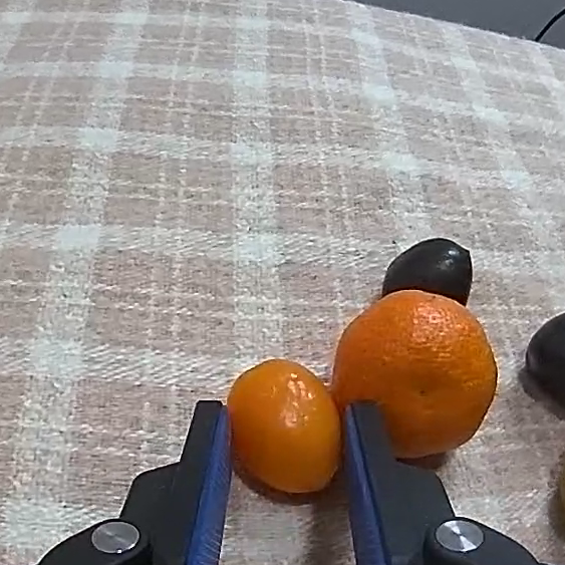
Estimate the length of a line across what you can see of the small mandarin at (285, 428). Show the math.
Actual size ≈ 2.8 cm
Endpoints: (277, 359), (294, 496)
Apparent size = sqrt((294 - 277)^2 + (496 - 359)^2) = 138 px
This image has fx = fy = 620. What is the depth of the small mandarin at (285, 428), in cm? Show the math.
Depth = focal length * actual size / apparent size = 620 * 2.8 / 138 = 12.6 cm
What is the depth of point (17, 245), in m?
0.15
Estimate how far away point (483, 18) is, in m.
0.46
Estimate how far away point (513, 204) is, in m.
0.20
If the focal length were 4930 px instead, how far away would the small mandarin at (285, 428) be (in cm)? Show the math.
Depth = focal length * actual size / apparent size = 4930 * 2.8 / 138 = 100.0 cm
